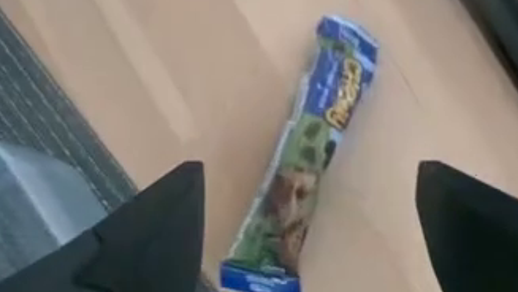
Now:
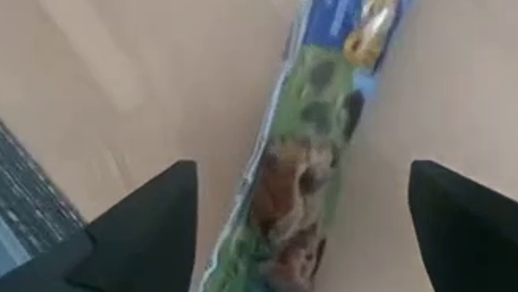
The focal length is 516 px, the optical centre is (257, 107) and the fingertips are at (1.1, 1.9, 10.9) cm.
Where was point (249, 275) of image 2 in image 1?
[262, 245]
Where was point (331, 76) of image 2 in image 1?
[318, 131]
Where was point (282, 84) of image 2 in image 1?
[288, 134]
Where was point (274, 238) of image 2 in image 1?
[279, 224]
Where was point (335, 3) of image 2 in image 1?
[323, 88]
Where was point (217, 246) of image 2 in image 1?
[243, 228]
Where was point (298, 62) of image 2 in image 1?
[299, 122]
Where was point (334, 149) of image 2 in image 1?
[317, 174]
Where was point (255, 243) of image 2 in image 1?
[267, 226]
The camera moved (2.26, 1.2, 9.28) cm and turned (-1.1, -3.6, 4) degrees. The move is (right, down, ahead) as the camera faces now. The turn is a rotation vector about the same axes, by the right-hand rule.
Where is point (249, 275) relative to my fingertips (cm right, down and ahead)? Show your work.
Match in image 1: (262, 245)
Lens distortion: small
Without the rotation = (262, 245) rotated by (1.1, 3.6, -4) degrees = (304, 233)
Disparity in x = 304 − 249 = 55 px
Pixels from centre = 304 − 257 = 47 px
Depth = (focal length × move right − pixels from centre × move ahead) / disparity = (516 × 2.26 − 47 × 9.28) / 55 = (1166.16 − 436.16) / 55 = 730 / 55 = 13.3 cm
Right of the camera = (x − centre x) × depth / focal length = (249 − 257) × 13.3 / 516 = -0.2 cm
Down from the camera = (y − centre y) × depth / focal length = (275 − 107) × 13.3 / 516 = 4.3 cm
From the fingertips = (right, down, depth) − fingertips = (-0.2, 4.3, 13.3) − (1.1, 1.9, 10.9) = (-1.3, 2.4, 2.4) cm
If I closed now, would that point be between the fingertips? no
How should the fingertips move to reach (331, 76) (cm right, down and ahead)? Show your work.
Match in image 1: (318, 131)
Lens distortion: small
Without the rotation = (318, 131) rotated by (1.1, 3.6, -4) degrees = (352, 116)
Disparity in y = 116 − 76 = 40 px
Pixels from centre = 116 − 107 = 9 px
Depth = (focal length × move down − pixels from centre × move ahead) / disparity = (516 × 1.2 − 9 × 9.28) / 40 = (619.2 − 83.52) / 40 = 535.68 / 40 = 13.4 cm
Right of the camera = (x − centre x) × depth / focal length = (331 − 257) × 13.4 / 516 = 1.9 cm
Down from the camera = (y − centre y) × depth / focal length = (76 − 107) × 13.4 / 516 = -0.8 cm
From the fingertips = (right, down, depth) − fingertips = (1.9, -0.8, 13.4) − (1.1, 1.9, 10.9) = (0.8, -2.7, 2.5) cm
If I closed now, would that point be between the fingertips? no
